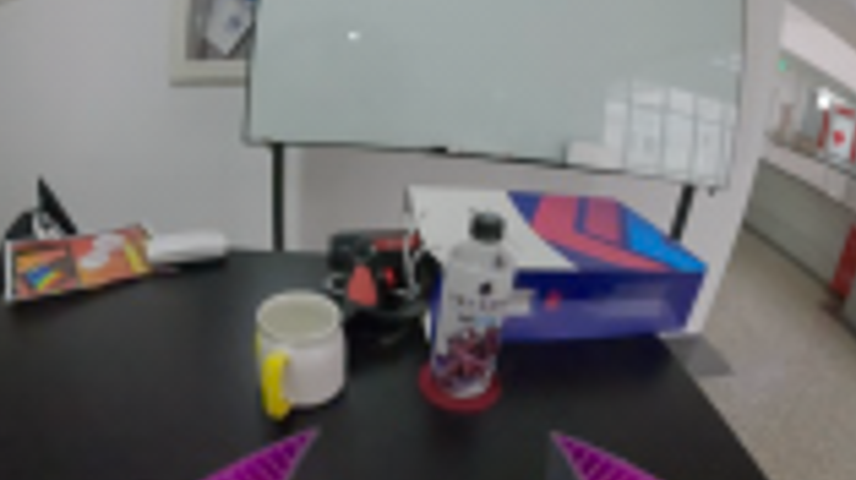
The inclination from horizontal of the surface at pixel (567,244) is 5 deg.
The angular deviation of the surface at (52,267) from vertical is 87 deg.
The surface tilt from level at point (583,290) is 86 deg.
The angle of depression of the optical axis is 23 deg.
